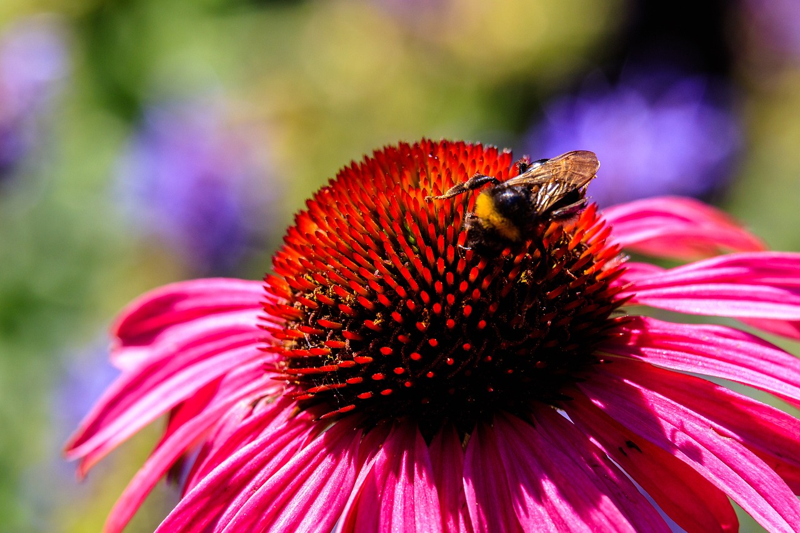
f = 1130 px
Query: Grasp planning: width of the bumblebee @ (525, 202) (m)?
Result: 0.009 m
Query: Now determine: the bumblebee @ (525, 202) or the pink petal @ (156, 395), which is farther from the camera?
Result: the pink petal
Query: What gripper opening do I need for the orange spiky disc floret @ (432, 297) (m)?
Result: 0.034 m
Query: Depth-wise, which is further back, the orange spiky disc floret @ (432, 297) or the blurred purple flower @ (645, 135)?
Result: the blurred purple flower
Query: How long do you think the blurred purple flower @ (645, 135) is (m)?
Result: 0.048 m
